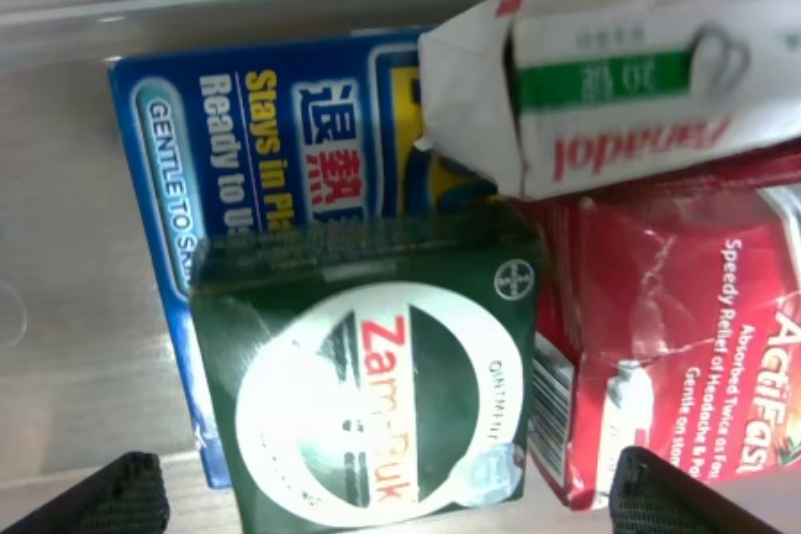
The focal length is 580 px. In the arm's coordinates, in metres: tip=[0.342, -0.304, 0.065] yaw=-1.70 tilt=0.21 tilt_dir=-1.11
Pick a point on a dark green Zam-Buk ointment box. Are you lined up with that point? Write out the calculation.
Dark green Zam-Buk ointment box: pixel (366, 318)
Where the gripper would land: (356, 429)
Offset right in the picture ≈ 0.001 m
Offset up in the picture ≈ 0.023 m
Picture right, in the arm's axes = (cos(yaw), sin(yaw)) = (cos(-1.70), sin(-1.70)) = (-0.129, -0.992)
Picture up, in the arm's axes = (-sin(yaw), cos(yaw)) = (0.992, -0.129)
Move = offset right · picture right + offset up · picture up = 0.001 · (-0.129, -0.992) + 0.023 · (0.992, -0.129) = (0.023, -0.004) m
Target = tip + move = (0.342, -0.304) + (0.023, -0.004) = (0.365, -0.308) m
Length of the move = √(0.023² + (-0.004)²) = 0.023 m
Lined up (within 0.02 m)? 0.023 ≥ 0.02, so no
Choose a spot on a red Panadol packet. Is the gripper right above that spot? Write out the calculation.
Red Panadol packet: pixel (739, 315)
Where the gripper would land: (356, 429)
Offset right in the picture ≈ 0.066 m
Offset up in the picture ≈ 0.024 m
Picture right, in the arm's axes = (cos(yaw), sin(yaw)) = (cos(-1.70), sin(-1.70)) = (-0.129, -0.992)
Picture up, in the arm's axes = (-sin(yaw), cos(yaw)) = (0.992, -0.129)
Move = offset right · picture right + offset up · picture up = 0.066 · (-0.129, -0.992) + 0.024 · (0.992, -0.129) = (0.015, -0.069) m
Target = tip + move = (0.342, -0.304) + (0.015, -0.069) = (0.357, -0.373) m
Length of the move = √(0.015² + (-0.069)²) = 0.071 m
Lined up (within 0.02 m)? 0.071 ≥ 0.02, so no
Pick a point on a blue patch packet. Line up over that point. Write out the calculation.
Blue patch packet: pixel (272, 129)
Where the gripper would land: (356, 429)
Offset right in the picture ≈ -0.013 m
Offset up in the picture ≈ 0.053 m
Picture right, in the arm's axes = (cos(yaw), sin(yaw)) = (cos(-1.70), sin(-1.70)) = (-0.129, -0.992)
Picture up, in the arm's axes = (-sin(yaw), cos(yaw)) = (0.992, -0.129)
Move = offset right · picture right + offset up · picture up = -0.013 · (-0.129, -0.992) + 0.053 · (0.992, -0.129) = (0.054, 0.006) m
Target = tip + move = (0.342, -0.304) + (0.054, 0.006) = (0.396, -0.298) m
Length of the move = √(0.054² + 0.006²) = 0.054 m
Lined up before moving (within 0.02 m)? 0.054 ≥ 0.02, so no
